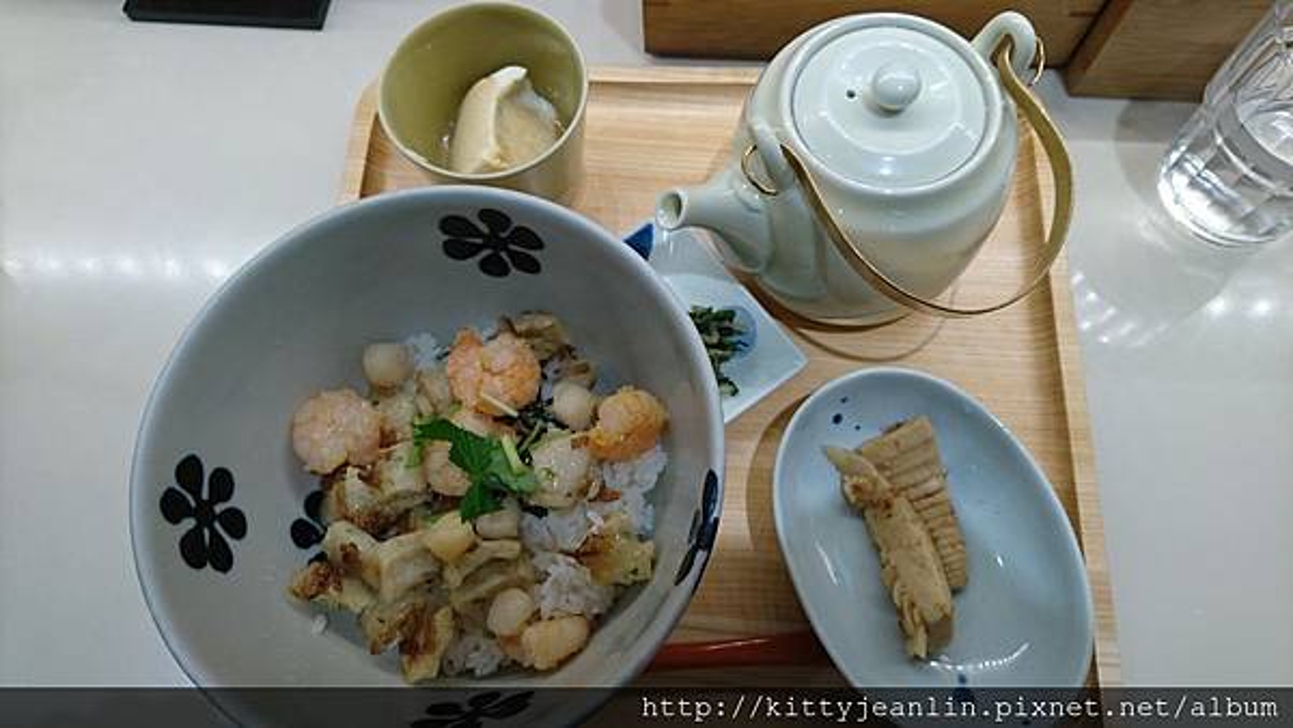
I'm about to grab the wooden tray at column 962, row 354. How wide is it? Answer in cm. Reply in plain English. Close to 25.7 cm.
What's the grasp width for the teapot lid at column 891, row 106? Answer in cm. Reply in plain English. Around 6.6 cm across.
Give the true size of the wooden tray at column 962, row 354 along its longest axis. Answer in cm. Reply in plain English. Roughly 36.6 cm at its longest.
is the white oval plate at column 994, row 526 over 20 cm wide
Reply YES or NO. NO
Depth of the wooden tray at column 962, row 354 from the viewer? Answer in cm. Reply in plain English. About 46.3 cm from the camera.
